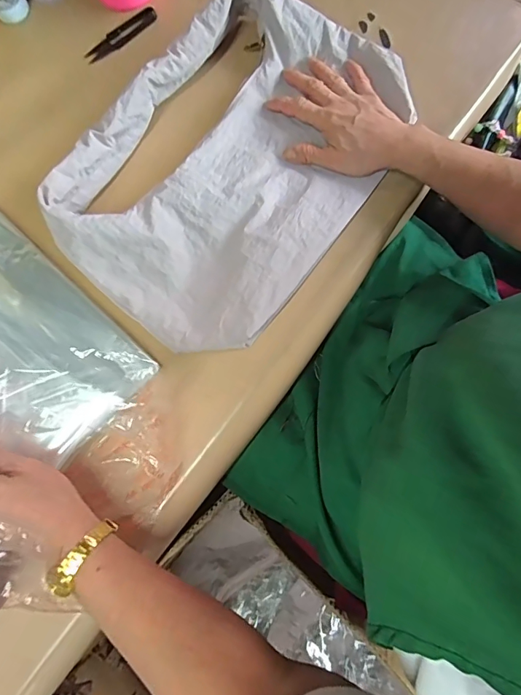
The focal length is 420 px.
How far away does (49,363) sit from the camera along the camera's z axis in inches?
16.57

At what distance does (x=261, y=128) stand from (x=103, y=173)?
18.1 cm

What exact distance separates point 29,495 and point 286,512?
0.265 meters

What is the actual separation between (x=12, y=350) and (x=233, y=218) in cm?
25.5

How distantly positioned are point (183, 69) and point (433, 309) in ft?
1.223

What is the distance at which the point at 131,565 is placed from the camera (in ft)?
1.160

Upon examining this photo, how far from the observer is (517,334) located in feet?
0.822

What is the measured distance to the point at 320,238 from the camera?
413 mm

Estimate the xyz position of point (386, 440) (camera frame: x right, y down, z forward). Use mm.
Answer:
(95, 68, 305)

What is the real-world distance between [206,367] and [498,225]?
330 mm

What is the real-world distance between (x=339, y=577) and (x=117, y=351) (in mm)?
318

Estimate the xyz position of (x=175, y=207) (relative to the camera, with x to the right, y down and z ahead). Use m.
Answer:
(-0.084, -0.143, 0.427)

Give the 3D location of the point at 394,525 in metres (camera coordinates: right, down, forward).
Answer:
(0.083, 0.109, 0.254)

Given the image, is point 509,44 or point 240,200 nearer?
point 240,200

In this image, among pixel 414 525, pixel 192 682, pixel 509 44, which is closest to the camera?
pixel 414 525

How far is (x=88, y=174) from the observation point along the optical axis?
1.475ft

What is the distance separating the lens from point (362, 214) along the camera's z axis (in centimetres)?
45.2

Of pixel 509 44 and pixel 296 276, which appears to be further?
pixel 509 44

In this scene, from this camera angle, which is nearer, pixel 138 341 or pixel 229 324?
pixel 229 324

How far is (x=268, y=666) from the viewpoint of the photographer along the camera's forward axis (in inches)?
12.65

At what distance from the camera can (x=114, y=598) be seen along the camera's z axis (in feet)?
1.105

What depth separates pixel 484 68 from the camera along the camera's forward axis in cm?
52.0

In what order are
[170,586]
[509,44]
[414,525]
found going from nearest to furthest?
[414,525] < [170,586] < [509,44]
